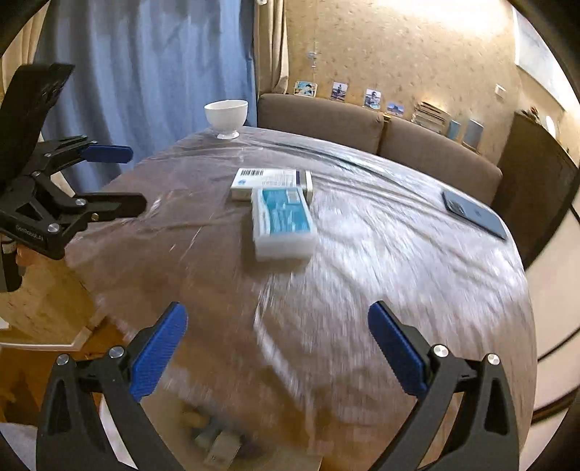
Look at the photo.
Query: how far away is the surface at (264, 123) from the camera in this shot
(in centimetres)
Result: Roughly 157 centimetres from the viewpoint.
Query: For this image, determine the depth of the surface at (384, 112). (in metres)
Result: The depth is 1.31 metres.
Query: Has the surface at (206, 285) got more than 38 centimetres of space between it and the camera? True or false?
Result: False
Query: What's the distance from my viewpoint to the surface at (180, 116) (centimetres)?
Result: I'd say 95 centimetres.
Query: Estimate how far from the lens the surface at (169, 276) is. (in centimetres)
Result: 19 centimetres.
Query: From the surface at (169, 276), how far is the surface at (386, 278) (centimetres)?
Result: About 20 centimetres.
